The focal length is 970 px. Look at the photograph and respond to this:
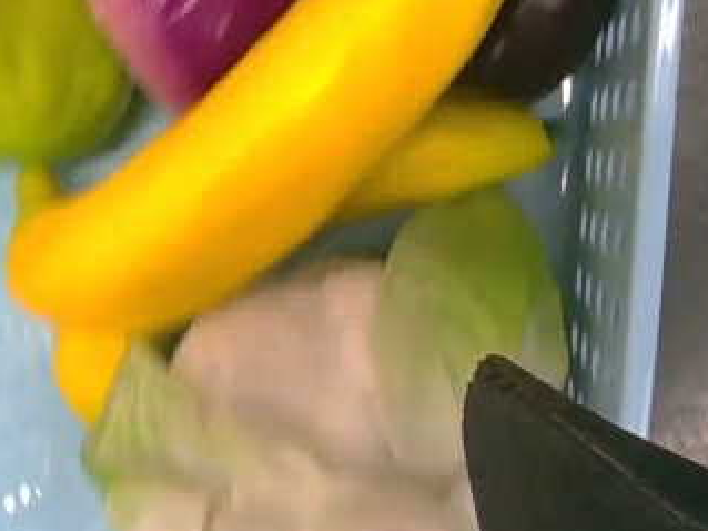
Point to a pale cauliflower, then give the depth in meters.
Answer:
(322, 467), 0.208 meters

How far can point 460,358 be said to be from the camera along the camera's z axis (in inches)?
8.13

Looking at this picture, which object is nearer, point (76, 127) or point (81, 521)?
point (76, 127)

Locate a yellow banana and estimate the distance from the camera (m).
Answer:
(280, 136), 0.195 m

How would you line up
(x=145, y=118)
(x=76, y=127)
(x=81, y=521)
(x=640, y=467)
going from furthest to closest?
(x=81, y=521) → (x=145, y=118) → (x=76, y=127) → (x=640, y=467)

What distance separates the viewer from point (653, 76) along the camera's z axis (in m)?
0.193

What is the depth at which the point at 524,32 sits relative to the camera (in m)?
0.221

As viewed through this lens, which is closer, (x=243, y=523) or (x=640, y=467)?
(x=640, y=467)

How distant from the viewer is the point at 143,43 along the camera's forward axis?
0.211 metres

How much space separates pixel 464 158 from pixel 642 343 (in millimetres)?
63

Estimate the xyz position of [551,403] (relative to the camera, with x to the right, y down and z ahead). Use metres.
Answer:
(0.024, 0.017, 0.126)

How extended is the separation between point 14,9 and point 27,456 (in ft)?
0.487

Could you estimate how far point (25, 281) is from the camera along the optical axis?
8.78 inches

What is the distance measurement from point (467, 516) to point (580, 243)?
0.267 feet

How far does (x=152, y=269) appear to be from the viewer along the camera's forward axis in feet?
0.689

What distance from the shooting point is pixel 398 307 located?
0.209 m

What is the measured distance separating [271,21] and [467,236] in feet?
0.216

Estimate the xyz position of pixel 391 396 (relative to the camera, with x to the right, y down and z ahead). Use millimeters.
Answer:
(7, 27, 204)

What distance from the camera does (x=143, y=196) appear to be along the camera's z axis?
20.3 cm
